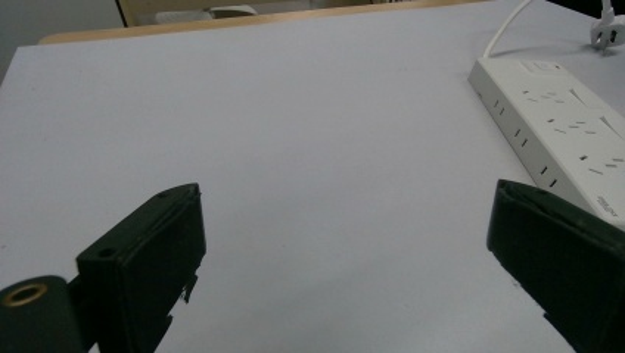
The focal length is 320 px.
1. Please tell me whether the point at (x=214, y=278) or the strip located at (x=560, y=133) is farther from the camera.
strip located at (x=560, y=133)
2. Could you estimate how far the point at (x=562, y=236) is from the camera? (in metres) Number only.
0.069
3. distance from camera to the point at (x=422, y=97)? (in metres) Number only.
0.308
4. Is it the case that the point at (x=460, y=19) lies farther from the camera than the point at (x=354, y=225)? Yes or no?
Yes.
5. In this image, which is closer: the point at (x=49, y=215) or the point at (x=255, y=91)?
point at (x=49, y=215)
